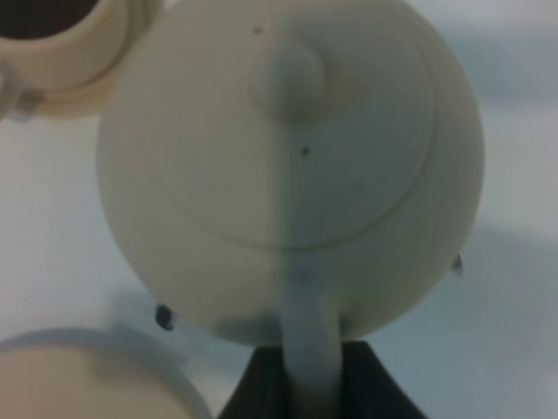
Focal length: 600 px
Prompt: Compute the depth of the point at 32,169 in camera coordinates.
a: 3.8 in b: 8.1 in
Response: b

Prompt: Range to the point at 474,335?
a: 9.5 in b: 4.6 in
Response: a

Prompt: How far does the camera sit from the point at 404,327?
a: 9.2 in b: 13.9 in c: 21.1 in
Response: a

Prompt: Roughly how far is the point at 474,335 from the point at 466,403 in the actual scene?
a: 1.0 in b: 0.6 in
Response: a

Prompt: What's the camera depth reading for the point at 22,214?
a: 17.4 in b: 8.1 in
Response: b

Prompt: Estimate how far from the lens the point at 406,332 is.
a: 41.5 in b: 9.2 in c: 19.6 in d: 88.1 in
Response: b

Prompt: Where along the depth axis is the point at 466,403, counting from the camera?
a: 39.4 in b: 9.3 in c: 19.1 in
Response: b

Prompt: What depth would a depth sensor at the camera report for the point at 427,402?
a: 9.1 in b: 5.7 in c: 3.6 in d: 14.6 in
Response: a

